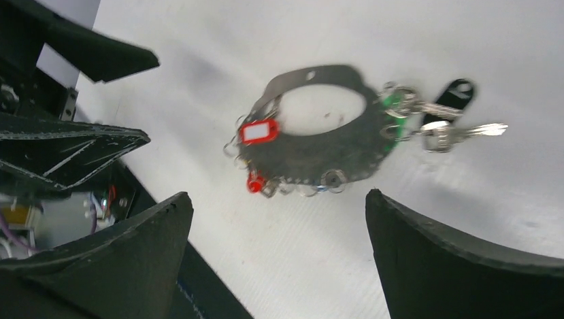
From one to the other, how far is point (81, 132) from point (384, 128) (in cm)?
23.8

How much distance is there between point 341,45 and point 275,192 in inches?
6.47

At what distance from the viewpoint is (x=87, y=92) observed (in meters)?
0.61

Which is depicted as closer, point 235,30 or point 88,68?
point 88,68

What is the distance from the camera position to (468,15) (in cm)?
22.7

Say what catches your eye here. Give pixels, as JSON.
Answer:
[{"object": "keyring", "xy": [332, 156]}]

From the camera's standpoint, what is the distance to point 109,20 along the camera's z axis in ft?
1.89

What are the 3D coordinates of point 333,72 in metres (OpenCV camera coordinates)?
(0.051, -0.086, 0.290)

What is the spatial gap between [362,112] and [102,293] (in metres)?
0.24

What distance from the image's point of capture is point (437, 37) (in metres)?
0.24

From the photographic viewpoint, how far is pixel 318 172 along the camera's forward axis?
0.960 ft

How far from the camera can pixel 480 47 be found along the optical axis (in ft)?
0.73

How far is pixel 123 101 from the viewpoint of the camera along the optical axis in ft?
1.72

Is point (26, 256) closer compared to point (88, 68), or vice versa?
point (88, 68)

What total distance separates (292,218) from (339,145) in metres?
0.09

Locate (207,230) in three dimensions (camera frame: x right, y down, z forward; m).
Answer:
(-0.096, 0.093, 0.379)

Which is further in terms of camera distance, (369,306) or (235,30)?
(235,30)

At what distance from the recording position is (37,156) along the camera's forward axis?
0.21m
